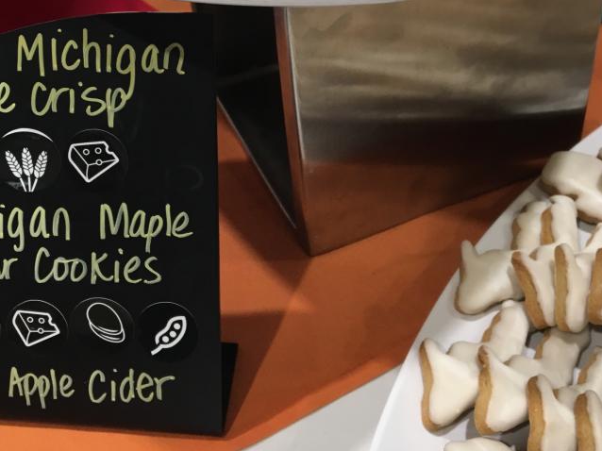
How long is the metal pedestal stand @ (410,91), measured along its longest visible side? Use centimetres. 17.5
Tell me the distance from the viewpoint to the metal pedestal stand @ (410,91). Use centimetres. 61.7
